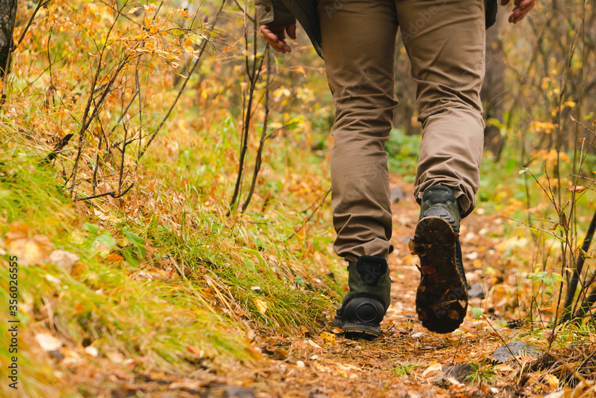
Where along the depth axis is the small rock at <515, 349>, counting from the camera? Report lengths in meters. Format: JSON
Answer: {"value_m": 1.280}
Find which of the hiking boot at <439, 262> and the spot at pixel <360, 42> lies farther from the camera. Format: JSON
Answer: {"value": "spot at pixel <360, 42>"}
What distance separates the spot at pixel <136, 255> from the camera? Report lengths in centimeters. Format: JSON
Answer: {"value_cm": 132.5}
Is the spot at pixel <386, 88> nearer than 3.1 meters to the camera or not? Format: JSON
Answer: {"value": true}
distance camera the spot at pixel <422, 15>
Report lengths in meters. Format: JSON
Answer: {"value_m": 1.436}
